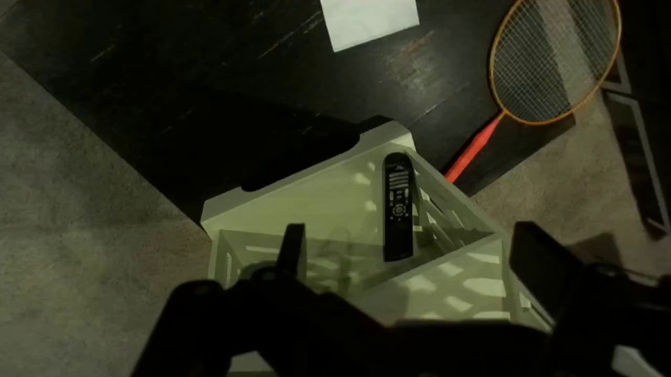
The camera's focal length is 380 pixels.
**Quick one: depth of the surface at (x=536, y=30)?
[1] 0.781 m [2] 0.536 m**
[1]

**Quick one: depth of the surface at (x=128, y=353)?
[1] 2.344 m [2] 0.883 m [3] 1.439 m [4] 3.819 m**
[3]

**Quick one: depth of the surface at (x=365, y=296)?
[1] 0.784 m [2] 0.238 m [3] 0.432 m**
[3]

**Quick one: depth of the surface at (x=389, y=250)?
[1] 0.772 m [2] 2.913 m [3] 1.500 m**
[1]

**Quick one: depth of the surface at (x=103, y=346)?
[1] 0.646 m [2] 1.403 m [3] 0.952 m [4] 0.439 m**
[2]

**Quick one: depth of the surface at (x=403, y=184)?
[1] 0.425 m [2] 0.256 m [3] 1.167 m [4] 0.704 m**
[4]

